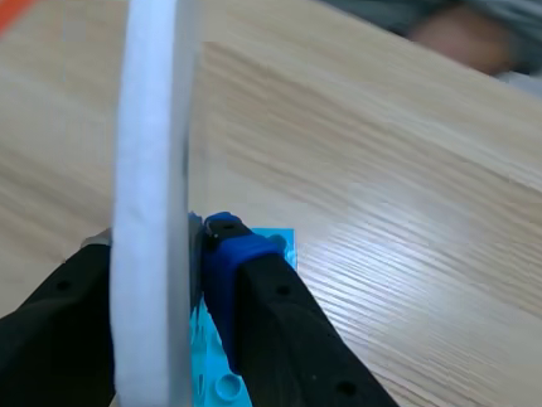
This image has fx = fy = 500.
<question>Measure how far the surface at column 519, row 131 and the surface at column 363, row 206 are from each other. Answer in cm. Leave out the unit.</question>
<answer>12.8</answer>
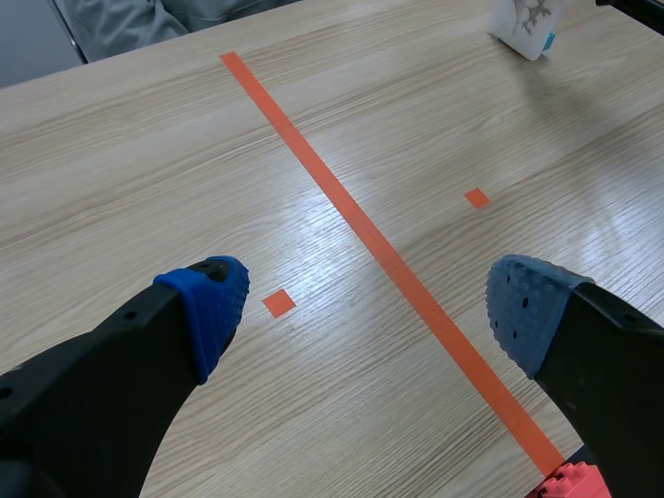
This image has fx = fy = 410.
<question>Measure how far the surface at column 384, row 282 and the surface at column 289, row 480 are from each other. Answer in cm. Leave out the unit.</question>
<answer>16.6</answer>
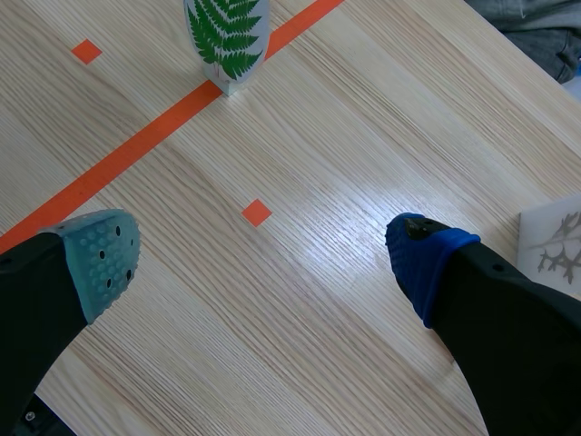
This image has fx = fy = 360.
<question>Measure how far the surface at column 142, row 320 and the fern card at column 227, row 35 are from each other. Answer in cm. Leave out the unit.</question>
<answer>23.6</answer>
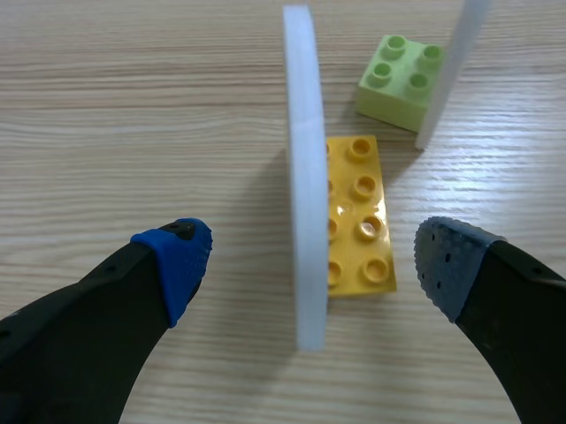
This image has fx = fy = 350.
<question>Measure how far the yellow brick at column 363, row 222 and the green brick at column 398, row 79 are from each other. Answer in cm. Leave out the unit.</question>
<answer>7.4</answer>
